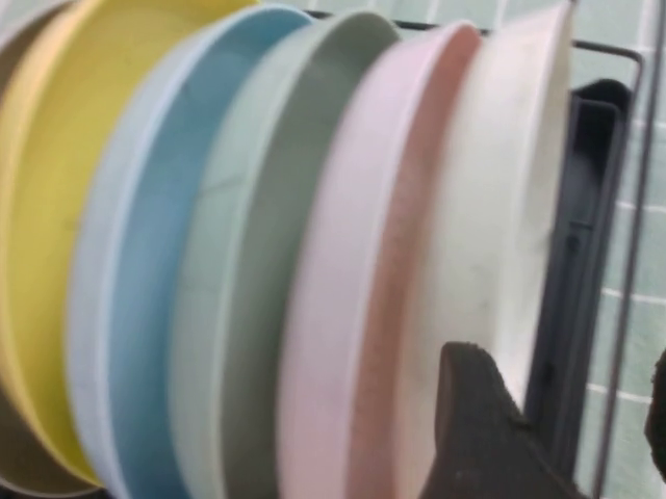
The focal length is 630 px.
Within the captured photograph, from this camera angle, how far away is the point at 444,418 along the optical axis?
0.085 meters

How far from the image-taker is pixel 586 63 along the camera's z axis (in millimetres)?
344

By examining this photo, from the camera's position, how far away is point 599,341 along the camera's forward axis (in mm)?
296

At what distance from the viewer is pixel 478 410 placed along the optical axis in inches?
3.39

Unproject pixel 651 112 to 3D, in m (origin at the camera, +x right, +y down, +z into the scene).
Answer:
(0.166, -0.074, 0.324)

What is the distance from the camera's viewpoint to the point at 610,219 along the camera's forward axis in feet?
1.014

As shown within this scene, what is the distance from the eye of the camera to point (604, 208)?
31.1cm

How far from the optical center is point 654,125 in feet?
1.055

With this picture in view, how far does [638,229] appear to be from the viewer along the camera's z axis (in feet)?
1.009

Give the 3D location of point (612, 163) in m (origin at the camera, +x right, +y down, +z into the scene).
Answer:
(0.142, -0.047, 0.316)

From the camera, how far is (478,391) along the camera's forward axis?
92mm
